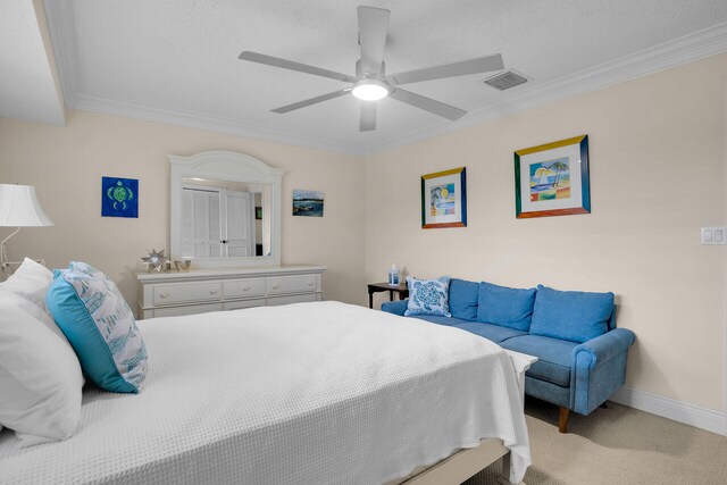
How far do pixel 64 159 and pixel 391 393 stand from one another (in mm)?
3427

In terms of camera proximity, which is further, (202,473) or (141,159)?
(141,159)

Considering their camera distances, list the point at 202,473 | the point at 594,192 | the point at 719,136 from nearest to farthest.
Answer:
the point at 202,473 → the point at 719,136 → the point at 594,192

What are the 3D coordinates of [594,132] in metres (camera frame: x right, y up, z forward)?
(1.79, 0.85, 2.89)

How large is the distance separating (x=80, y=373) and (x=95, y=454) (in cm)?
37

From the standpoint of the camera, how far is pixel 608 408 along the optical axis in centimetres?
271

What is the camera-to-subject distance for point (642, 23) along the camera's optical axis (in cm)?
222

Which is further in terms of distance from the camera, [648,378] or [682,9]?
[648,378]

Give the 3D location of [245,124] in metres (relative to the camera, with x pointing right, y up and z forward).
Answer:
(-1.26, 1.26, 3.98)

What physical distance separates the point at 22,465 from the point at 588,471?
2377mm

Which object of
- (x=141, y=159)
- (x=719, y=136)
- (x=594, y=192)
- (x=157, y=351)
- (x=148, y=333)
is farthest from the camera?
(x=141, y=159)

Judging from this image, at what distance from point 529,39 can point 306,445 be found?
259cm

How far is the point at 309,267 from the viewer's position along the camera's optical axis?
159 inches

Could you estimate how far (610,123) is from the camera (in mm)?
2805

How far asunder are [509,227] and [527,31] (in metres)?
1.68

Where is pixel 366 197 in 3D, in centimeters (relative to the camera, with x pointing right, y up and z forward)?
(4, 62, 507)

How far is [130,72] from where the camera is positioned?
2.78m

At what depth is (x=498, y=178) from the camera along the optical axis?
11.6 ft

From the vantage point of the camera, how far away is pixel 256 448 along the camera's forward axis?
104 cm

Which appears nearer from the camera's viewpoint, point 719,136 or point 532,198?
point 719,136

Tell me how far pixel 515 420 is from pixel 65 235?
365cm

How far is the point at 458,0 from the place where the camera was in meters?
2.00

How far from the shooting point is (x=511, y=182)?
11.3 feet
